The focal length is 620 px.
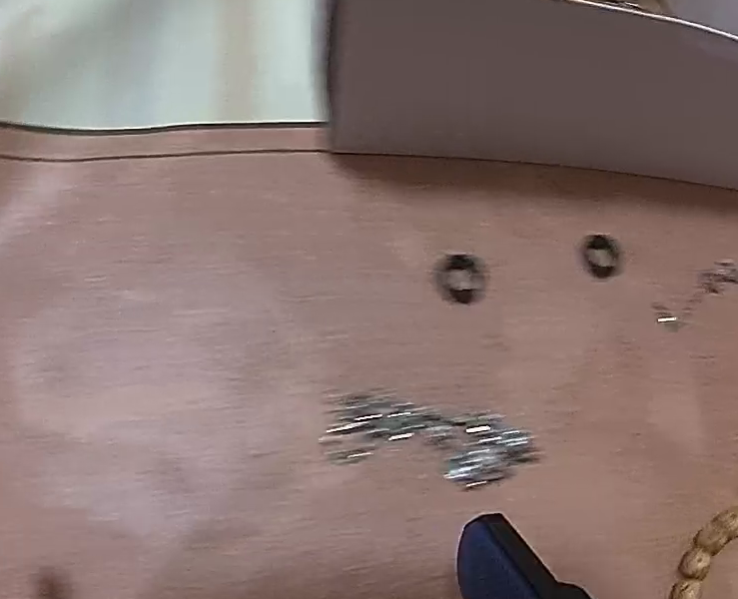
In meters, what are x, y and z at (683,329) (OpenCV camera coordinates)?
(0.104, 0.008, 0.181)

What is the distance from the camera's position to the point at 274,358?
0.158 m

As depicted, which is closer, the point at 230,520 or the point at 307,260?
the point at 230,520

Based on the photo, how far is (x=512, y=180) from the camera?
0.192 m

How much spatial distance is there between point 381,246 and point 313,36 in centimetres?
8.7

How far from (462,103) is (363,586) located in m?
0.130

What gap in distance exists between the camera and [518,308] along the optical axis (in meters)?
0.174

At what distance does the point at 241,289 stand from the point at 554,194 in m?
0.105

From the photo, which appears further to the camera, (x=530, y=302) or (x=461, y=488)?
(x=530, y=302)

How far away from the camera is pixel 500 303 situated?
0.174m

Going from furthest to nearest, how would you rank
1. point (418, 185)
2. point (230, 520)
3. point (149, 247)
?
point (418, 185)
point (149, 247)
point (230, 520)

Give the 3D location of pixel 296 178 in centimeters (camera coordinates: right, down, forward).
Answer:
(-2.1, -3.6, 18.1)

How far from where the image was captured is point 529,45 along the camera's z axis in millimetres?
145

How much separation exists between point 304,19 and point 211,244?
3.91 inches

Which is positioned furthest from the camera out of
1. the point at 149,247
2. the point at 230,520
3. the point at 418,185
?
the point at 418,185

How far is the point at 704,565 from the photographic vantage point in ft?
0.500

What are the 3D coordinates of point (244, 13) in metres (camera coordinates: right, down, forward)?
(-0.040, -0.106, 0.206)

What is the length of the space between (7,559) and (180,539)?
0.154ft

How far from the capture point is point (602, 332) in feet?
0.576

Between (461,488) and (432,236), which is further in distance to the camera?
(432,236)

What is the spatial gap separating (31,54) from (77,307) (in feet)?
0.303

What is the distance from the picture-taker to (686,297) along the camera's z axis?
0.610 feet

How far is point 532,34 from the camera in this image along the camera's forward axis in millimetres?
141
